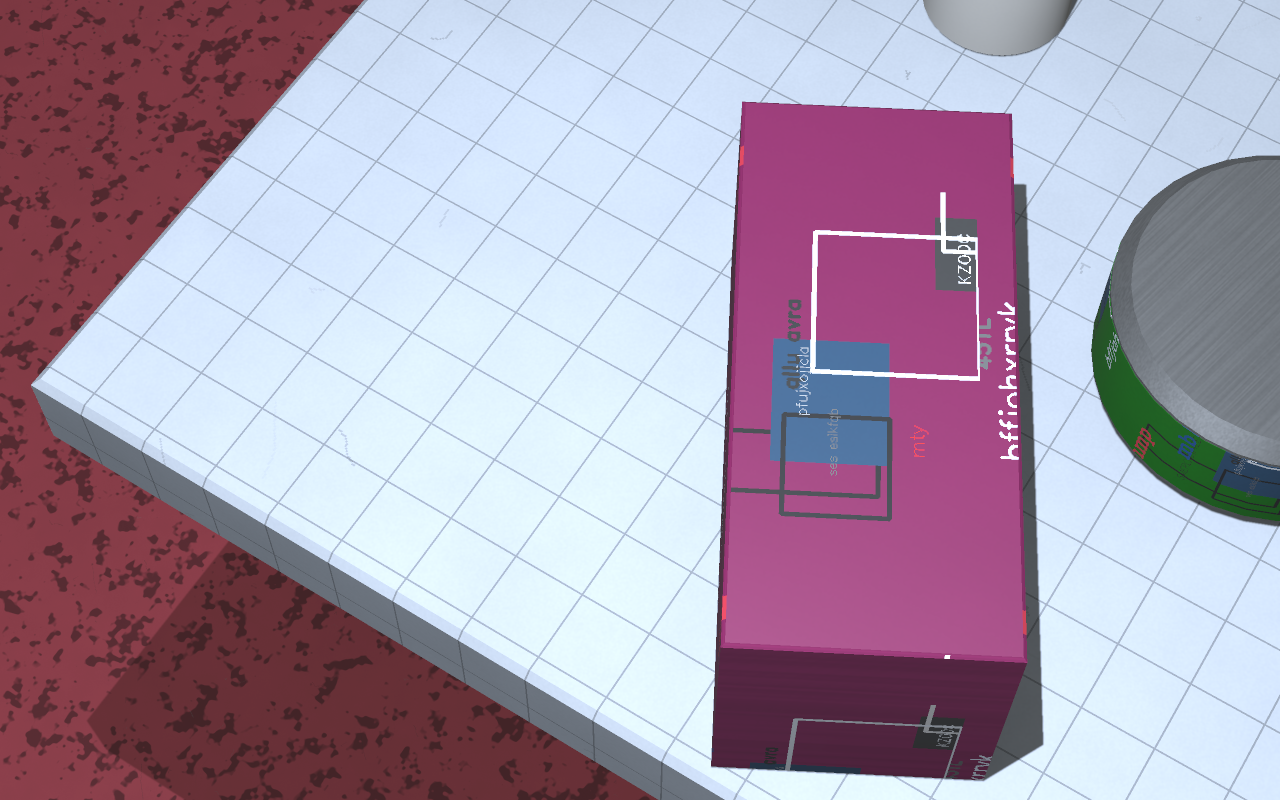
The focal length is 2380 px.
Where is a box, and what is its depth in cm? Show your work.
Pixel: (871, 445)
Endpoints: (866, 773), (893, 108)
Apparent span = √((893 - 866)² + (773 - 108)²) = 666 px
Actual span ≈ 14.7 cm
Distance = focal length · actual span / apparent span = 2380 · 14.7 / 666 = 52.5 cm
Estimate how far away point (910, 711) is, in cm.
49.3
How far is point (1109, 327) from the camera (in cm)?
55.3
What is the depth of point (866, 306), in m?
0.506
